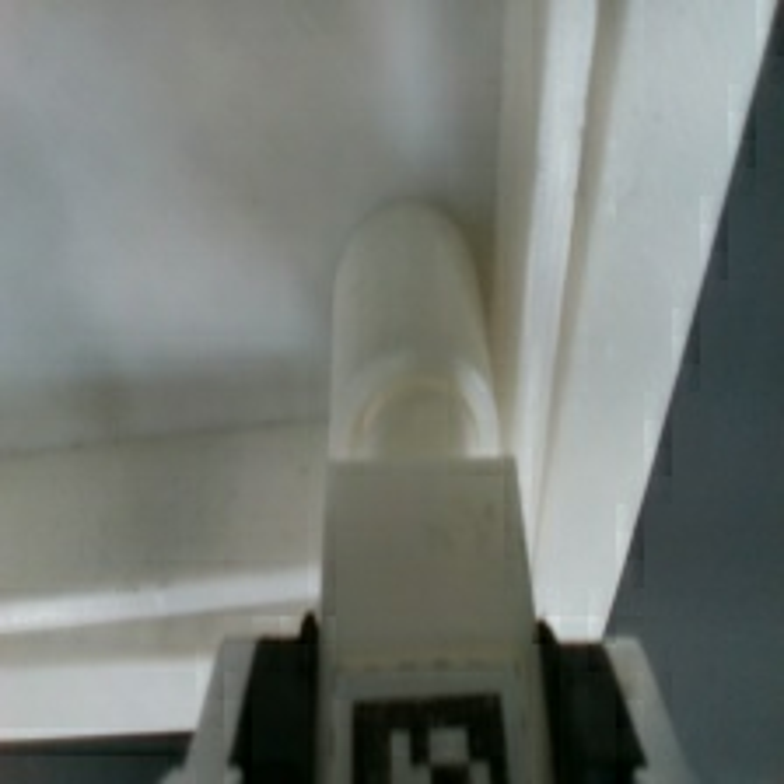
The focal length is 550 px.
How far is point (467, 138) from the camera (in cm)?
11.2
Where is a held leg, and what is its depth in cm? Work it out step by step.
Location: (421, 386)
Opposite edges: (334, 332), (484, 332)
Apparent span = 484 - 334 = 150 px
True span ≈ 3.0 cm
Distance from the camera = focal length × true span / apparent span = 550 × 3.0 / 150 = 11.0 cm
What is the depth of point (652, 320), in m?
0.098
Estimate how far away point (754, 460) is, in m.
0.159
